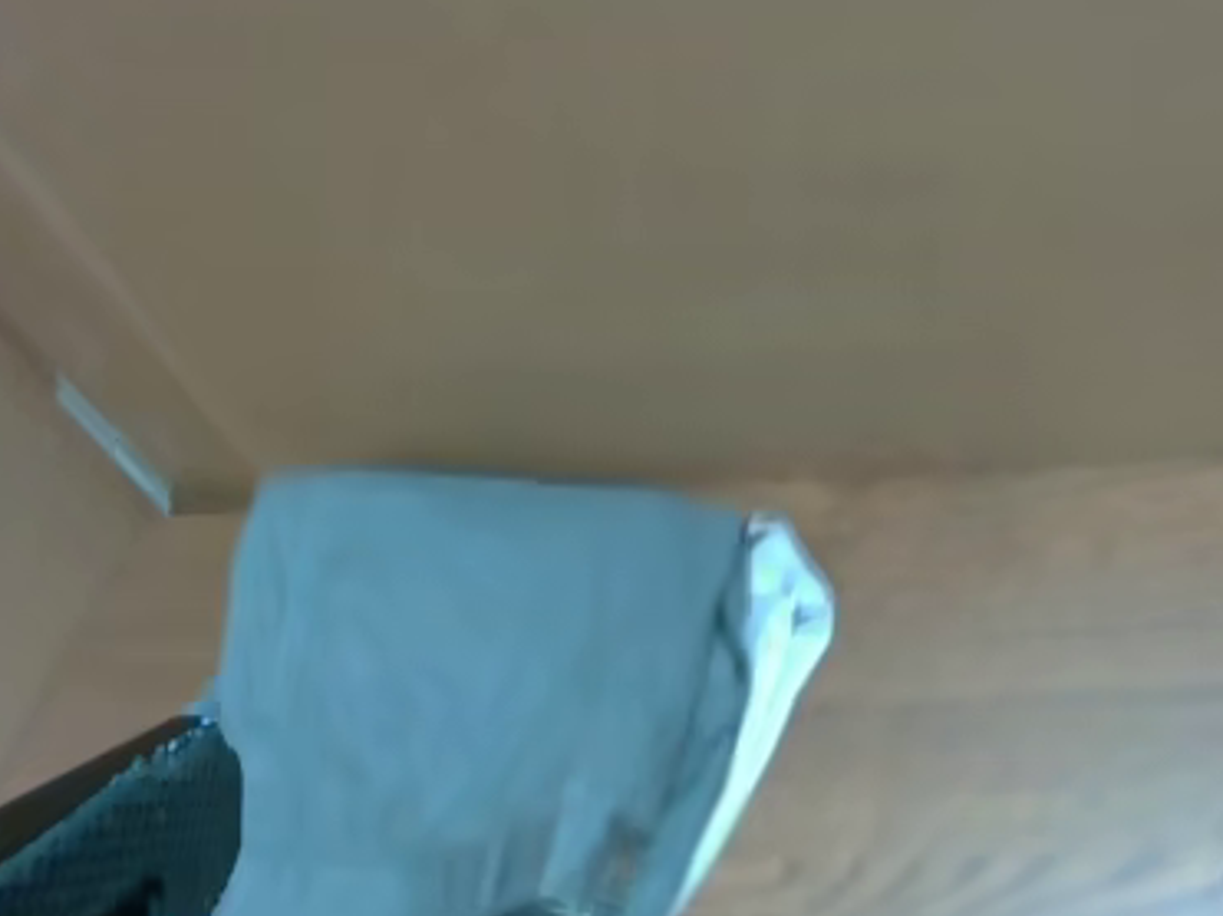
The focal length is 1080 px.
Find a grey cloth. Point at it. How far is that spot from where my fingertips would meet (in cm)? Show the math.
Where the fingertips would meet: pixel (742, 781), depth ~ 9.5 cm
Grey cloth: pixel (479, 690), depth ~ 53.0 cm
Ahead = object depth - fingertip depth = 53.0 - 9.5 = 43.5 cm
Right of the fingertips ~ -13.4 cm
Down from the fingertips ~ 10.9 cm
Straight-line distance = sqrt(ahead**2 + right**2 + down**2) = sqrt(43.5**2 + (-13.4)**2 + 10.9**2) = 46.8 cm
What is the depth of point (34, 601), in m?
0.673
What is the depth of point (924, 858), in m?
0.538
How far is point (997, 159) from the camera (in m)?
0.520
